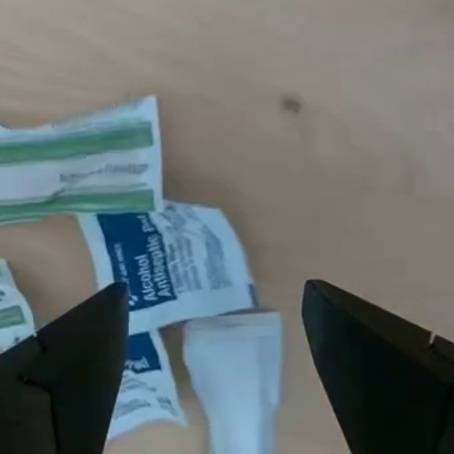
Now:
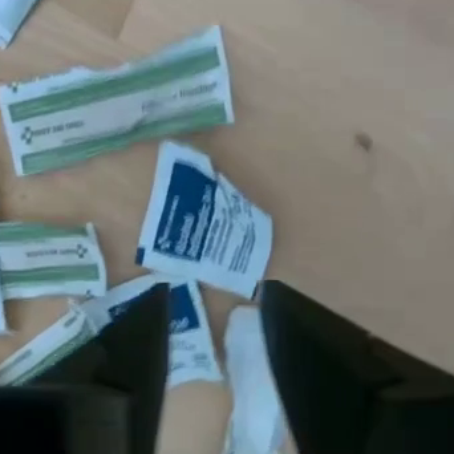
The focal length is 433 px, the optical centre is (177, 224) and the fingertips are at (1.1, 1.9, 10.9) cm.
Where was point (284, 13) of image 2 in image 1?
out of view
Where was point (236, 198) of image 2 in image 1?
[172, 208]
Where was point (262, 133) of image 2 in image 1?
[184, 120]
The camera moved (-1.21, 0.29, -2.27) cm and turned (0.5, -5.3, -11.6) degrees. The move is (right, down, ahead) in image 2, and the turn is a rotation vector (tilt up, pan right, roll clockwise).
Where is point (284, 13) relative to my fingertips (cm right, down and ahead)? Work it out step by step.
In image 1: out of view, so can't triangulate
Depth by eye ≈ 13.7 cm
Right of the camera = (x - centre x) * depth / focal length = (284 - 177) * 13.7 / 433 = 3.4 cm
Down from the camera = (y - centre y) * depth / focal length = (13 - 224) * 13.7 / 433 = -6.7 cm
Offset = (right, down, depth) - fingertips = (3.4, -6.7, 13.7) - (1.1, 1.9, 10.9) = (2.3, -8.6, 2.8) cm
If I closed now, would that point be between the fingertips? no
